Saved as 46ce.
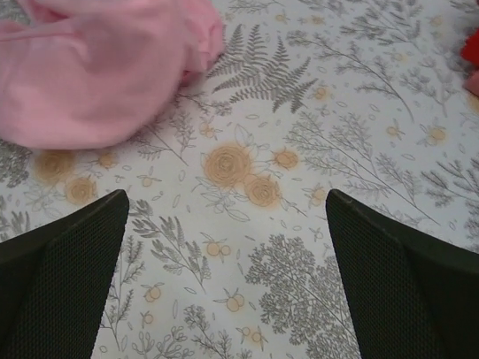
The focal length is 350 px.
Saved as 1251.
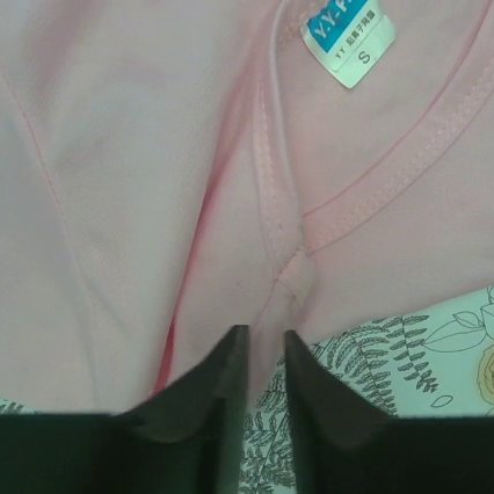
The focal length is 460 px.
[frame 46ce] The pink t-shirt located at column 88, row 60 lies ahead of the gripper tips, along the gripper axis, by 153 mm.
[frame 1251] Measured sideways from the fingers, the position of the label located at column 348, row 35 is 29 mm to the right.
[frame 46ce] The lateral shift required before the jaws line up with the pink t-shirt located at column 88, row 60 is 112 mm to the left.
